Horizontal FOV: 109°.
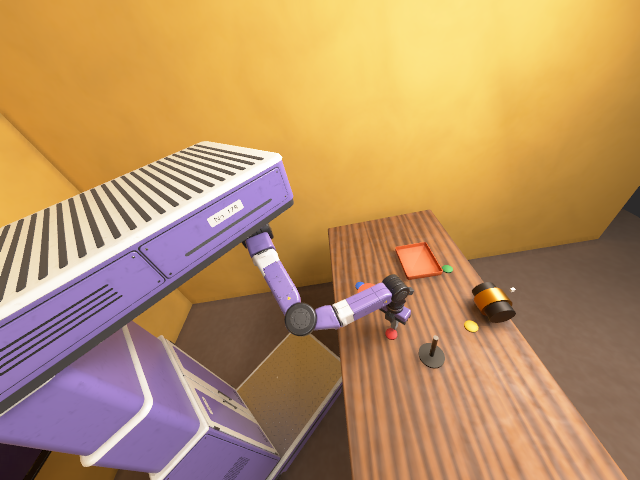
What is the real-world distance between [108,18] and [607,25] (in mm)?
2305

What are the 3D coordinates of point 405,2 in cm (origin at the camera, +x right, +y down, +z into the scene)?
(37.9, -105.3, 101.5)

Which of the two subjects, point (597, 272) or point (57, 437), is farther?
point (597, 272)

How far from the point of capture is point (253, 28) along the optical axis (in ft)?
3.453

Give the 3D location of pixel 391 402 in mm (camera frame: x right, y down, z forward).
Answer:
(248, 563, 792)

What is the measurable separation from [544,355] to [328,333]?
4.665 feet

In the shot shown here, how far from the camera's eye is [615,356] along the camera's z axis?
1.384m

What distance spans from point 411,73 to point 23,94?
2.010 meters

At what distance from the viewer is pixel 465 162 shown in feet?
4.939

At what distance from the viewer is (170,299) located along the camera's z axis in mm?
2140

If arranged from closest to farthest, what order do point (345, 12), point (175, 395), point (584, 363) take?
point (175, 395) < point (345, 12) < point (584, 363)

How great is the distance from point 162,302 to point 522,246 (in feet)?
10.635

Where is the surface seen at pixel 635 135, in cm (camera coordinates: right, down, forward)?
(196.9, -65.2, 142.9)

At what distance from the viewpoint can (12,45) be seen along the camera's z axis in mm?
1062

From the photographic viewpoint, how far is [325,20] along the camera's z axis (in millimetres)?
1043

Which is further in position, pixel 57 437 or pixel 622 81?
pixel 622 81

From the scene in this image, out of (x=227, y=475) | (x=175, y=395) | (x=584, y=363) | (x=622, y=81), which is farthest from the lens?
(x=584, y=363)

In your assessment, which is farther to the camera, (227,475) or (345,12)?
(345,12)

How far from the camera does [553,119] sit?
1.352m

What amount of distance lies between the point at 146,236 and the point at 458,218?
77.97 inches

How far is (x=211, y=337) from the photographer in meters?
2.066

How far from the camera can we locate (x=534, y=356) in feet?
2.643

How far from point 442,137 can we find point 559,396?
1.306 meters
